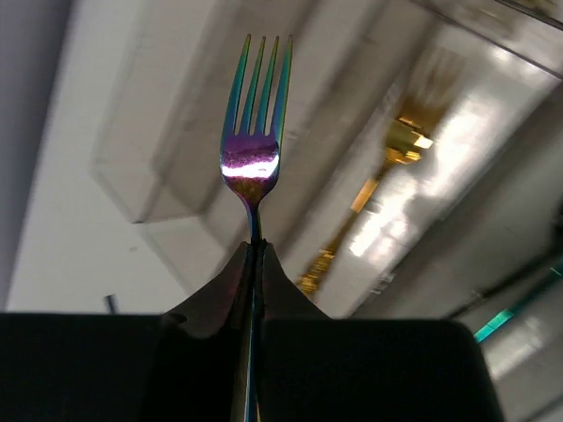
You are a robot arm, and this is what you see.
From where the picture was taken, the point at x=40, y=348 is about 3.2 centimeters away.
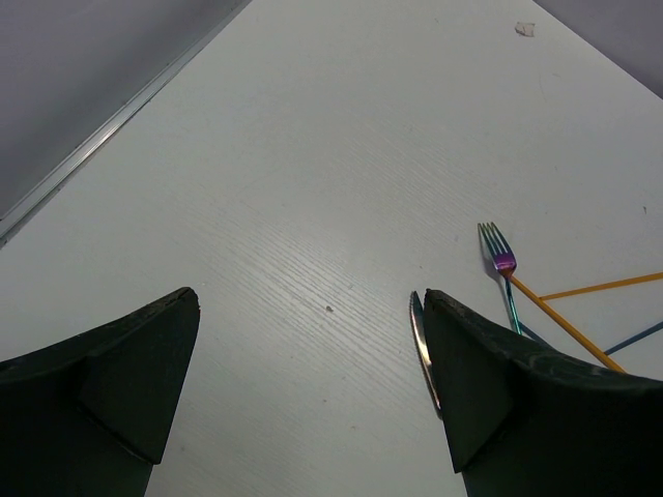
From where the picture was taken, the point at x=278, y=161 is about 39.6 centimeters away.
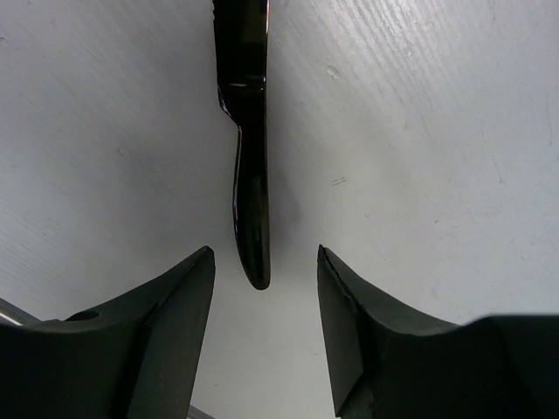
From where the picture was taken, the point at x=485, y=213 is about 17.5 centimeters away.
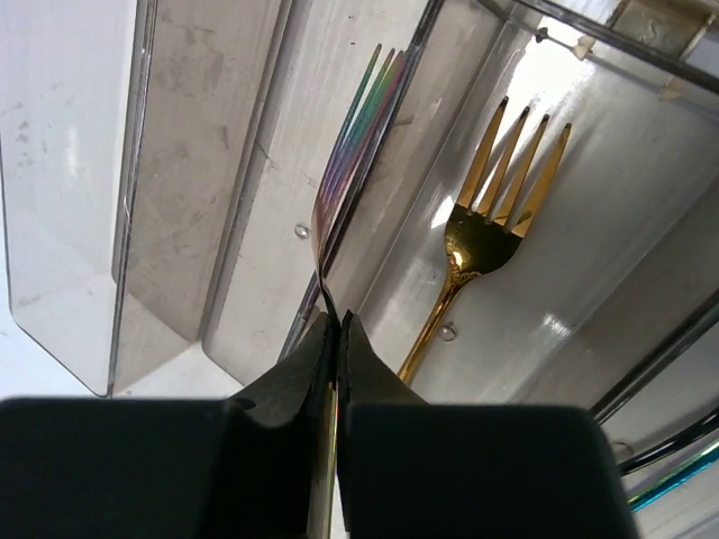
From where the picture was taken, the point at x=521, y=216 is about 15.1 centimeters away.
